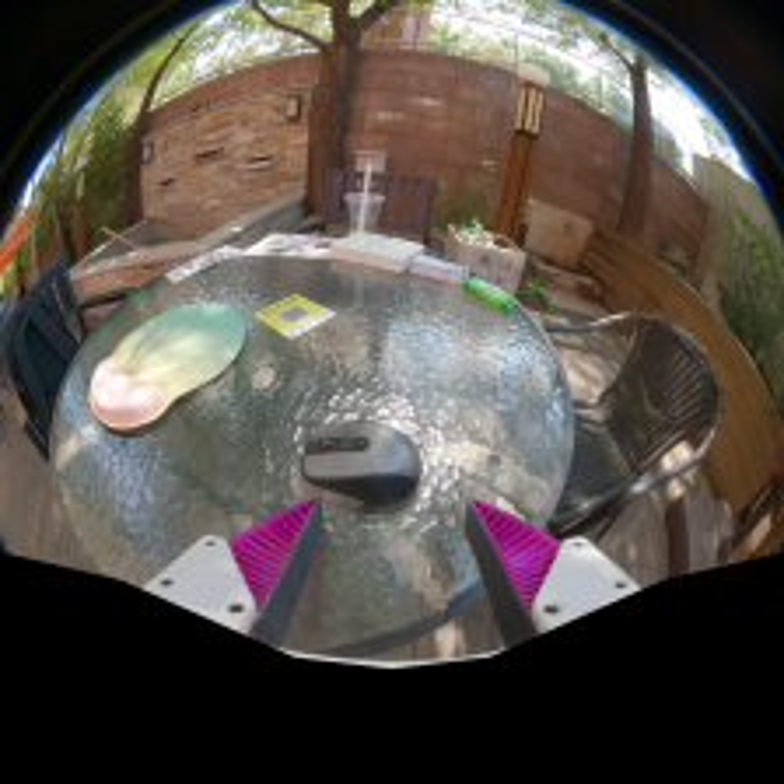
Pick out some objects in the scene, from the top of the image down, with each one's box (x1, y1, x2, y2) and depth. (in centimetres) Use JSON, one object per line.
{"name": "clear plastic cup", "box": [343, 192, 385, 234], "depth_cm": 58.4}
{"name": "potted plant", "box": [444, 217, 525, 298], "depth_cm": 160.7}
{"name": "white book", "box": [329, 231, 424, 273], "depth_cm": 52.6}
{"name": "potted plant", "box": [518, 256, 553, 312], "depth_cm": 226.3}
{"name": "green marker", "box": [462, 276, 514, 312], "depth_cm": 48.6}
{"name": "yellow card", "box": [256, 294, 332, 340], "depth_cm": 40.0}
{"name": "green mouse pad", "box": [91, 304, 245, 430], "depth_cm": 32.2}
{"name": "black computer mouse", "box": [301, 420, 420, 508], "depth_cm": 21.4}

